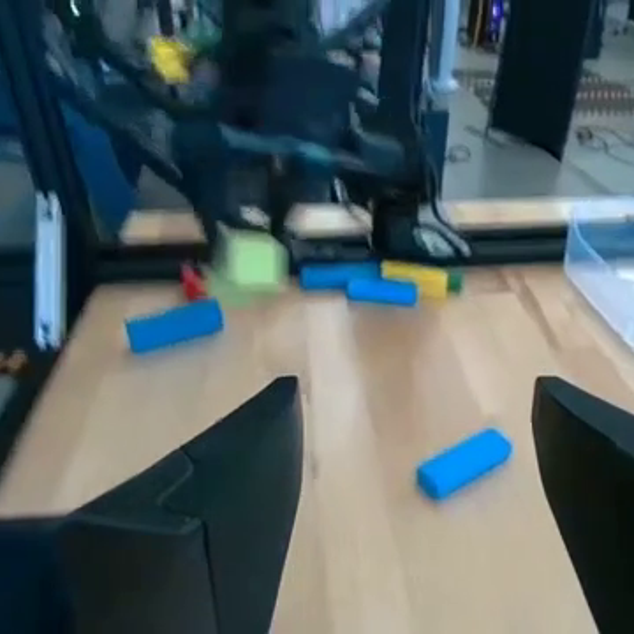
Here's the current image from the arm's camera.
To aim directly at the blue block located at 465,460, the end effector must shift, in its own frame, down.
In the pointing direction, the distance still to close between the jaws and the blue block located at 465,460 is 26.4 cm.
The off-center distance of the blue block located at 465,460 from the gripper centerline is 6.7 cm to the right.
